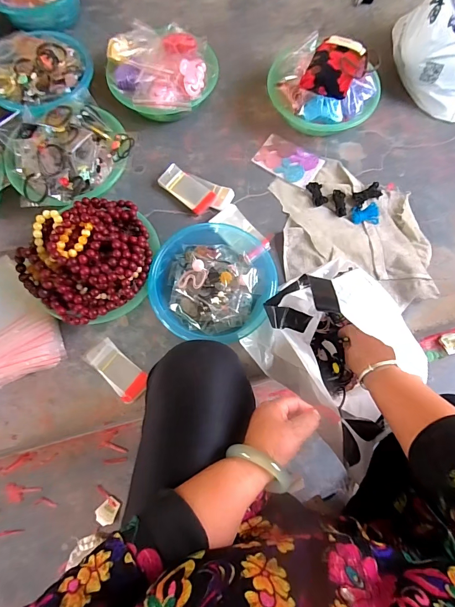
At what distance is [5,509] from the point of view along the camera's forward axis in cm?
74.6

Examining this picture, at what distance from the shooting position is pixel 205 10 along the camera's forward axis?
95.8 centimetres

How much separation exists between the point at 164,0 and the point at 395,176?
785 millimetres

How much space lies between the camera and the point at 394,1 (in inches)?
38.37

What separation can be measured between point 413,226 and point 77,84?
2.521 feet

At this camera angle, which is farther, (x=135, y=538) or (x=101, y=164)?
(x=101, y=164)

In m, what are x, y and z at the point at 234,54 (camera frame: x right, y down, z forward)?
(0.017, -0.622, 0.888)

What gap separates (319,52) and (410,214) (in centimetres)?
38.2

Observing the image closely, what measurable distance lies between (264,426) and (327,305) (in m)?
0.18

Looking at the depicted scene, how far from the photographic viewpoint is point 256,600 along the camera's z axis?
219 millimetres

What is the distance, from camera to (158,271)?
24.78 inches

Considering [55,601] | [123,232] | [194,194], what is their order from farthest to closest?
[194,194]
[123,232]
[55,601]

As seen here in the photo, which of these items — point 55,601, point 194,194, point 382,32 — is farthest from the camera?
point 382,32

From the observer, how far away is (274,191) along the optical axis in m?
0.77

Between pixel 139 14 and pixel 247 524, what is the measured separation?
119.7 cm

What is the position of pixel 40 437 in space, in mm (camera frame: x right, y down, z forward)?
(-342, 246, 632)

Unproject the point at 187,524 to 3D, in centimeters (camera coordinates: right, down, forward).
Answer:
(-3.6, 20.4, 31.4)

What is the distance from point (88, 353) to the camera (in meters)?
0.66

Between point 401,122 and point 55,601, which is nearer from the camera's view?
point 55,601

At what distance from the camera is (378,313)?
515 millimetres

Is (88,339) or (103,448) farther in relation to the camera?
(103,448)

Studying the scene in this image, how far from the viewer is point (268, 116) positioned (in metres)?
0.83

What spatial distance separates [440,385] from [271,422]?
0.64 metres
